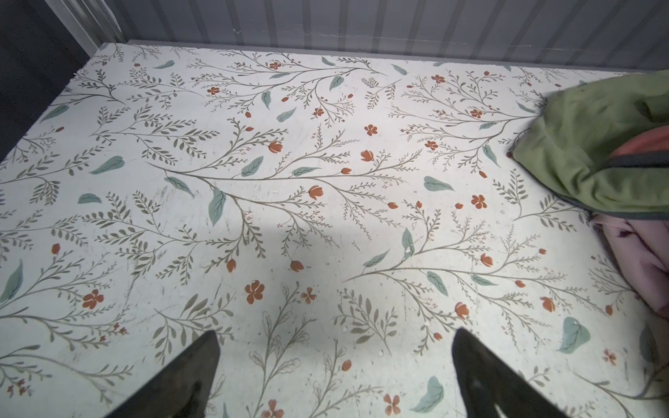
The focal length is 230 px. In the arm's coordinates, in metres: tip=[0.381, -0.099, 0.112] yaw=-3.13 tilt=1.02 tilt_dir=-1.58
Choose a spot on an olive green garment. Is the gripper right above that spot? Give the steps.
Olive green garment: pixel (598, 114)
Going straight down, the gripper lands at: (328, 353)
Error right in the picture ≈ 0.298 m
Error up in the picture ≈ 0.211 m
Picture right, in the arm's axes = (cos(yaw), sin(yaw)) = (cos(-3.13), sin(-3.13)) = (-1.000, -0.012)
Picture up, in the arm's axes = (-sin(yaw), cos(yaw)) = (0.012, -1.000)
Move = error right * picture right + error up * picture up = 0.298 * (-1.000, -0.012) + 0.211 * (0.012, -1.000) = (-0.295, -0.215) m
Target = tip + move = (0.381, -0.099) + (-0.295, -0.215) = (0.086, -0.314) m
Length of the move = sqrt((-0.295)^2 + (-0.215)^2) = 0.365 m
Lined up (within 0.02 m)? 0.365 >= 0.02, so no
